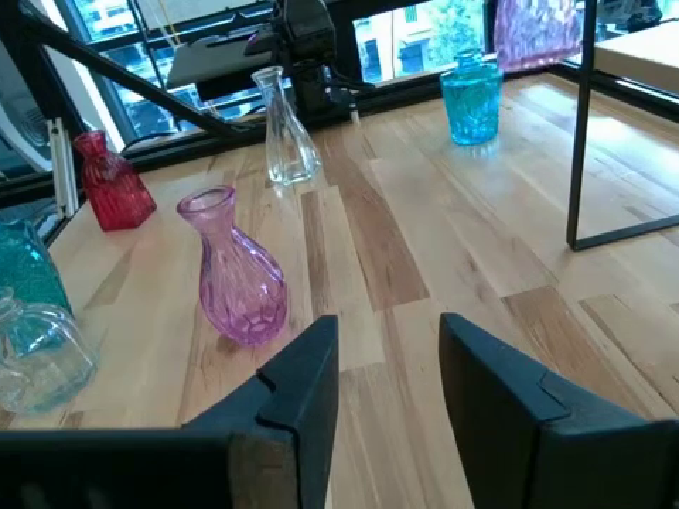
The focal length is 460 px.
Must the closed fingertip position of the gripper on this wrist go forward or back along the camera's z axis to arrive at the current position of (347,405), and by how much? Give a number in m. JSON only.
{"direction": "forward", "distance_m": 0.165}

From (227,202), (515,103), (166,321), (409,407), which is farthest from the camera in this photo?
(515,103)

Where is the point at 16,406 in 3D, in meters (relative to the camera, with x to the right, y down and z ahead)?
(-0.224, 0.105, 0.317)

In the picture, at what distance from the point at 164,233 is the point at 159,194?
132 millimetres

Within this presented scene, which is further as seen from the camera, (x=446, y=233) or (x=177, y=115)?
(x=177, y=115)

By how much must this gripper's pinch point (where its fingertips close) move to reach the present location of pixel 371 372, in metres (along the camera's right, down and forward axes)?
(0.008, 0.056, 0.182)

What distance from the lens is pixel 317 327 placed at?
96 millimetres

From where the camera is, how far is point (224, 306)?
1.009 feet

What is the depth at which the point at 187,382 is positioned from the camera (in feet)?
1.05

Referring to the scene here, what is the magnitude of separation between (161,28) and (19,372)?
3304 millimetres

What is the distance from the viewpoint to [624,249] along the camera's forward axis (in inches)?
13.08

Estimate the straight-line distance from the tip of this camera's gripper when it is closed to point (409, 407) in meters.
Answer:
0.17

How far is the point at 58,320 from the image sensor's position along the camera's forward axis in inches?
13.18

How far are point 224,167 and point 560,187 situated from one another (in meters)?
0.45

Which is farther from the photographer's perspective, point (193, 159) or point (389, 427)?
point (193, 159)

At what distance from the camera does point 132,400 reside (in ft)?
1.04

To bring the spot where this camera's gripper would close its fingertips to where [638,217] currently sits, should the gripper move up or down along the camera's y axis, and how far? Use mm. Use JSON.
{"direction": "up", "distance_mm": 49}

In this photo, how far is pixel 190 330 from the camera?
0.37 metres

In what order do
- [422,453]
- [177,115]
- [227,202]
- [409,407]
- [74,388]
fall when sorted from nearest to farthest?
1. [422,453]
2. [409,407]
3. [227,202]
4. [74,388]
5. [177,115]

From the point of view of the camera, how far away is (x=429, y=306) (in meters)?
0.33

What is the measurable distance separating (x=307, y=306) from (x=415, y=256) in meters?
0.10

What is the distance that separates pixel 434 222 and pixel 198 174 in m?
0.39

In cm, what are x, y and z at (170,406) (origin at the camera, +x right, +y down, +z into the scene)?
(-11.2, 10.1, 30.4)

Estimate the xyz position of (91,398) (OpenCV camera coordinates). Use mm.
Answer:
(-177, 102, 327)

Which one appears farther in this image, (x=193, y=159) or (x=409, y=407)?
(x=193, y=159)

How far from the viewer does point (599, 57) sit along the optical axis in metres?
0.26

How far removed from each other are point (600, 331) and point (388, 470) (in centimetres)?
15.4
